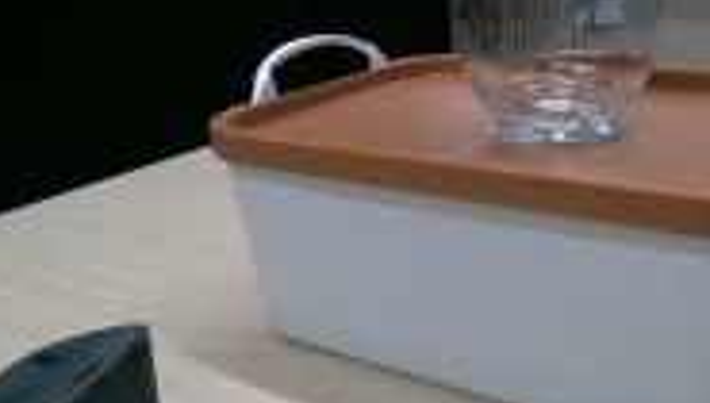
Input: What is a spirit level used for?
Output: It is used to check whether a surface is perfectly horizontal or vertical.
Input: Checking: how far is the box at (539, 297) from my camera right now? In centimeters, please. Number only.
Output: 28.0
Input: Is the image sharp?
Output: No, it's a bit blurry.
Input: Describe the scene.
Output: A white container with an orange-brown lid and a pale handle sits on a light wood-grain surface. A clear glass stands on the lid, and part of a dark gripper shows at the lower left. The background at the upper left is black.
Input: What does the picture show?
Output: It shows a clear glass standing on the orange-brown lid of a white container on a light wooden surface.
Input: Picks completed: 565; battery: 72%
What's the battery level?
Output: The battery is at 72%.
